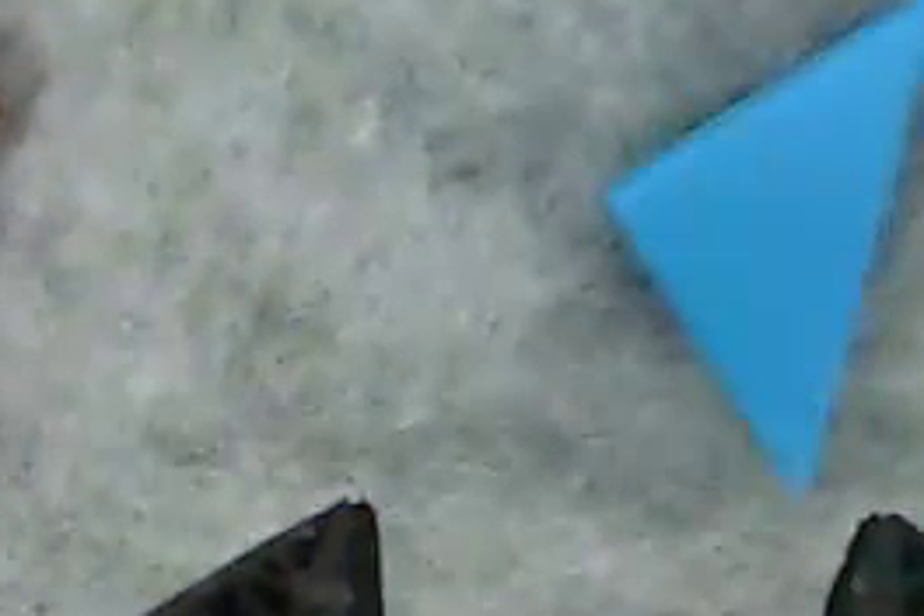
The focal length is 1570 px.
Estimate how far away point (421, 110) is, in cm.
14.5
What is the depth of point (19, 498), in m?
0.155
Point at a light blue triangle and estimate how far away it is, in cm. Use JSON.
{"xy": [785, 218], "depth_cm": 14.2}
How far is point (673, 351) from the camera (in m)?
0.155
